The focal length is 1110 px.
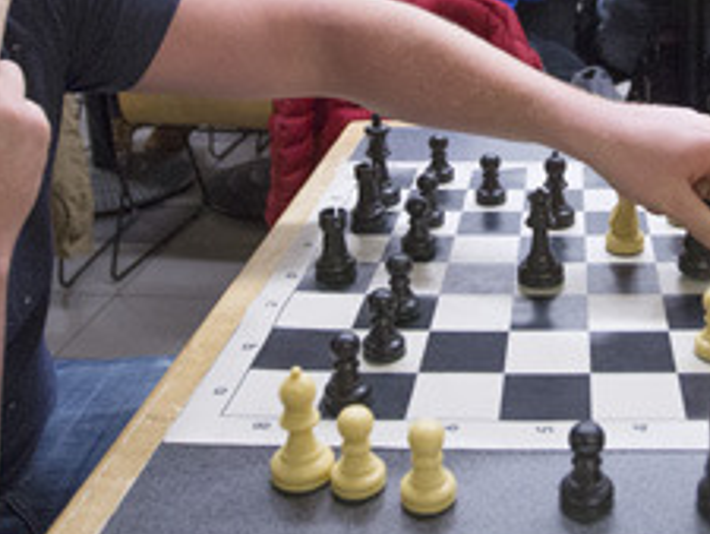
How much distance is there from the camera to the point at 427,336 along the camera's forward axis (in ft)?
3.92

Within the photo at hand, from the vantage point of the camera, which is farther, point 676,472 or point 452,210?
point 452,210

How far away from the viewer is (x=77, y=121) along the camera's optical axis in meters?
3.21

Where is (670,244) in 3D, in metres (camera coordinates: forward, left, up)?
(1.36, -0.40, 0.03)

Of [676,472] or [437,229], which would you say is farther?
[437,229]

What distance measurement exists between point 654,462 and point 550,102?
1.77 ft

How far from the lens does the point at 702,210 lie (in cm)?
125

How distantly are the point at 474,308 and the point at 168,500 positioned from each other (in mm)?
405

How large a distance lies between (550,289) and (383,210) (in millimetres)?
297

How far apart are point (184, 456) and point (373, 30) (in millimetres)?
623

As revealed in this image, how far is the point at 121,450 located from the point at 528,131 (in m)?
0.62

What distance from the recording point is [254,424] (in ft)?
3.53

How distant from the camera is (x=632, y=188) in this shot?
129 centimetres

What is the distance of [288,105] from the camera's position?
2515mm

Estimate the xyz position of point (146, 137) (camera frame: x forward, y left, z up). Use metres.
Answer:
(4.87, 0.85, 0.56)

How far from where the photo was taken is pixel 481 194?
59.9 inches

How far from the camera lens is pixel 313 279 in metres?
1.36

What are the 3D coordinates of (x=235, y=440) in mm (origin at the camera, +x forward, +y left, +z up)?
(1055, 99, -150)

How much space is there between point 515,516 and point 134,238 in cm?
314

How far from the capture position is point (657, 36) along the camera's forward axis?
4304 millimetres
